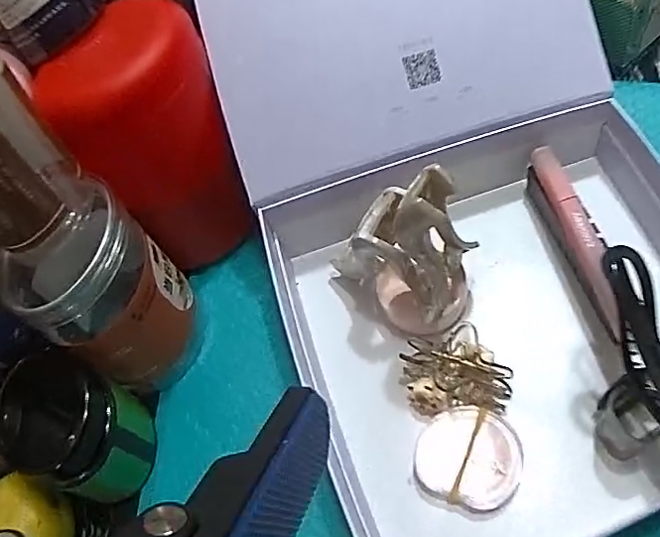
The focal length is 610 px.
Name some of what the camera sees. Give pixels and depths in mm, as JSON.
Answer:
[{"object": "pink tube", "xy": [572, 238], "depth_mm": 311}, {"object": "long black hair clip", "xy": [636, 329], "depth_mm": 244}, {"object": "red canister", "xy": [134, 129], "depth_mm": 295}, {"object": "gold hair clip", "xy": [457, 368], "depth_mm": 309}, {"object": "round pink blush compact", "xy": [466, 463], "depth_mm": 295}]

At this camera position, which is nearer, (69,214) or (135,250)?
(69,214)

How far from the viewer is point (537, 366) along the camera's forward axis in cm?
31.5

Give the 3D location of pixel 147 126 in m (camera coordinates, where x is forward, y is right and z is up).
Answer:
(0.298, -0.096, 0.069)

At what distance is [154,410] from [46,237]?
0.436 feet

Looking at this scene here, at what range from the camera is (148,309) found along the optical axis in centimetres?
32.0

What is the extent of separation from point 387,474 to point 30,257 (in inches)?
8.27

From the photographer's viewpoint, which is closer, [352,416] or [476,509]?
[476,509]

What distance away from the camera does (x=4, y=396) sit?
299mm

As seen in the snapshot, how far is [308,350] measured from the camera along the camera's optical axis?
0.32 m

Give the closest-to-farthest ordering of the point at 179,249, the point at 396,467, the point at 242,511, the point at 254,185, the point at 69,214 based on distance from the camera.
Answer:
1. the point at 242,511
2. the point at 69,214
3. the point at 396,467
4. the point at 254,185
5. the point at 179,249

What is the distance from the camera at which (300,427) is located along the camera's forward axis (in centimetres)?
11.0

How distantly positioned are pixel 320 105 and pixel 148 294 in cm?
13.6

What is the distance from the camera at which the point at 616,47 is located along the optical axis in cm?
39.6

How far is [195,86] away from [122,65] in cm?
4.3

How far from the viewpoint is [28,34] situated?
287mm

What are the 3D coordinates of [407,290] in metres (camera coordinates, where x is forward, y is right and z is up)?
(0.329, 0.042, -0.012)

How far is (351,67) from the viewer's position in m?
0.32
